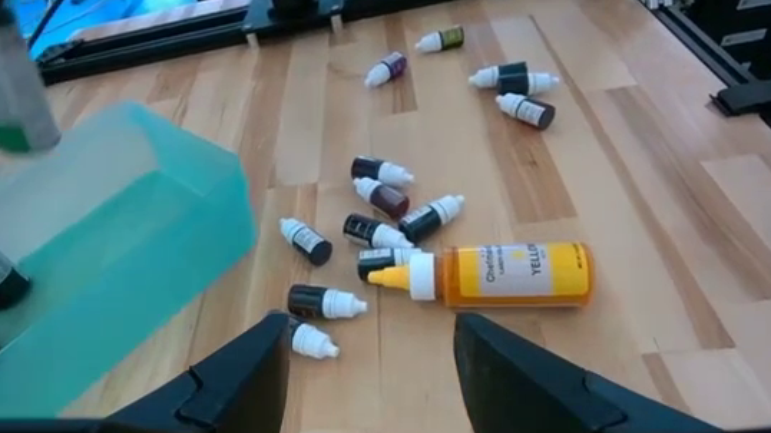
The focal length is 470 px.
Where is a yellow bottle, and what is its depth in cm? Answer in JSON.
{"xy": [516, 274], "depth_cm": 24.5}
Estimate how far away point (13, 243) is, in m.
0.384
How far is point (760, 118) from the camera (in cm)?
32.2
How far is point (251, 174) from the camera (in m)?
0.404
